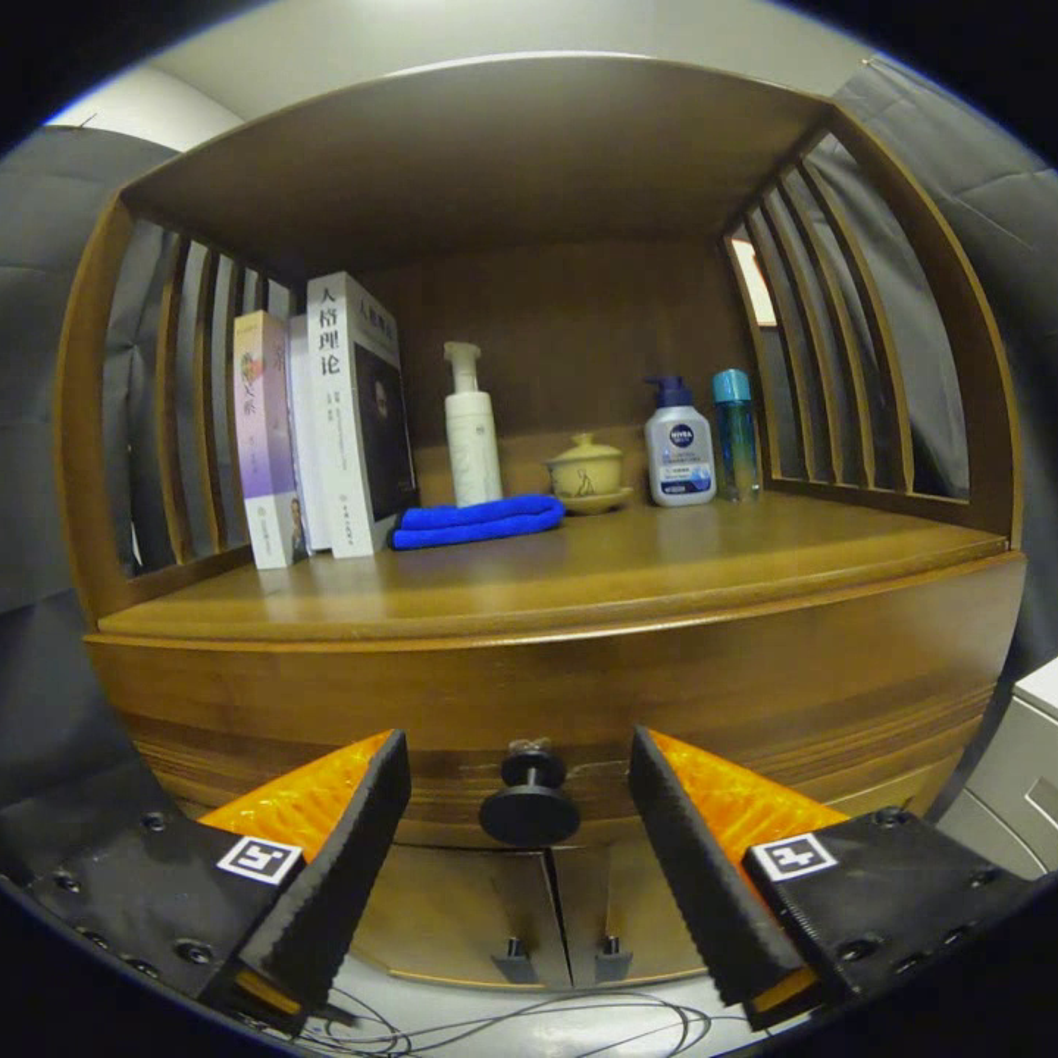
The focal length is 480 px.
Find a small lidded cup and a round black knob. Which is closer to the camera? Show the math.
Small lidded cup: pixel (587, 470), depth ≈ 41.5 cm
Round black knob: pixel (529, 805), depth ≈ 14.3 cm
Comparison: 14.3 < 41.5
Closer to the camera: round black knob
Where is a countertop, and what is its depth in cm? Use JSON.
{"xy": [604, 581], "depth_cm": 21.2}
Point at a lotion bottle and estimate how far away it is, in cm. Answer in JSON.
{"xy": [679, 445], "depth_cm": 41.1}
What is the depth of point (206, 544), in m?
0.329
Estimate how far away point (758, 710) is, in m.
0.173
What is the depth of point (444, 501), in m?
0.506
